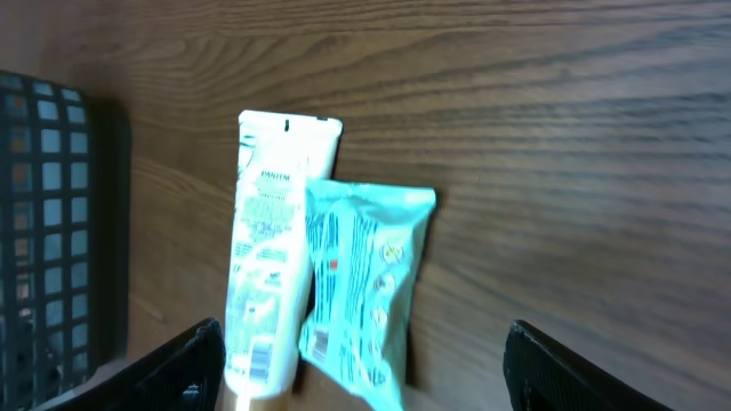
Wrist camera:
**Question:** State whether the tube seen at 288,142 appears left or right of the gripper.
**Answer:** Left

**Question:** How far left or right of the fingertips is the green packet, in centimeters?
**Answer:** Right by 0.2 centimetres

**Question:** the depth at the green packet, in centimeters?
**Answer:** 20.2 centimetres

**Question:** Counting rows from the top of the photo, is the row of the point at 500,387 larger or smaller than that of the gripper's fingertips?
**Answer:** Larger

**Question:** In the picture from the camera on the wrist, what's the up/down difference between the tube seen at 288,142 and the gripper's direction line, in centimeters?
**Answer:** Up by 0.6 centimetres

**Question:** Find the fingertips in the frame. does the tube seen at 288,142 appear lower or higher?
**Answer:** Higher

